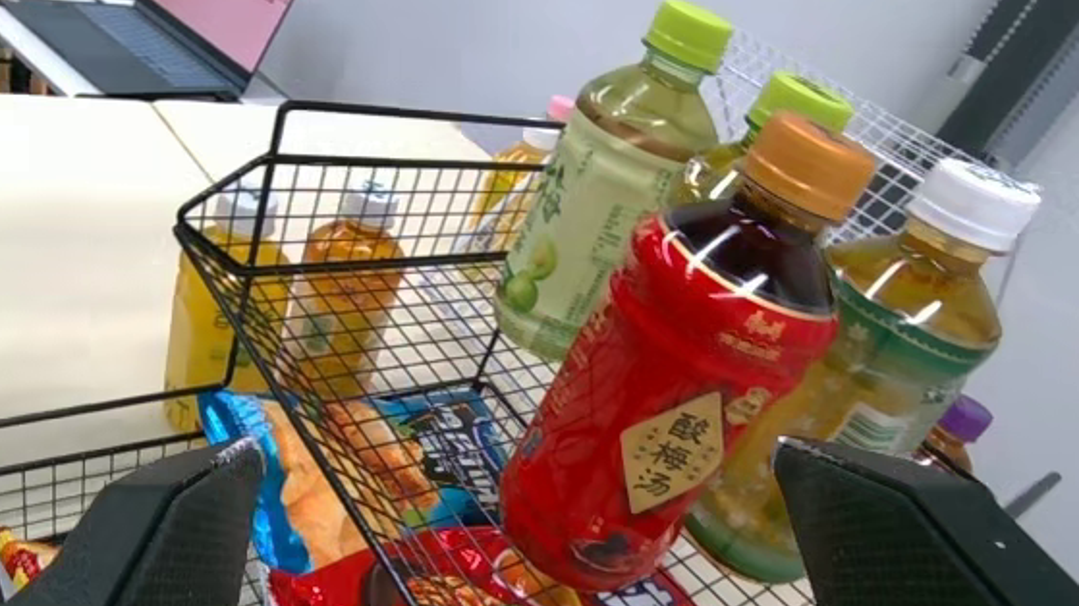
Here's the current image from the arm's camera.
Which direction, right or left, is a sideways-moving arm going if it passes over the yellow bottle near (x=201, y=334) before the gold cap near (x=798, y=161)?
Answer:
right
Want the gold cap near (x=798, y=161) closer to the image centre? Push it from which side, right or left?
Answer:
right
Suppose someone rolled the yellow bottle near (x=201, y=334) directly at the red bottle near (x=713, y=321). Would it head toward the left or right of the photo?
Answer:
right
Suppose scene points in front of the lens get negative z values. Which object's z is the maximum of the two, the red bottle near (x=713, y=321) or the yellow bottle near (x=201, y=334)?
Answer:
the red bottle
If a report wrongly lists one of the red bottle near (x=713, y=321) or the gold cap near (x=798, y=161) as the larger, which one does it list?
Answer:
the gold cap
Suppose one were moved onto the camera's line of sight to the other, both keeping their distances. Which of the yellow bottle near (x=201, y=334) or the red bottle near (x=713, y=321) would be blocked?
Answer:
the yellow bottle
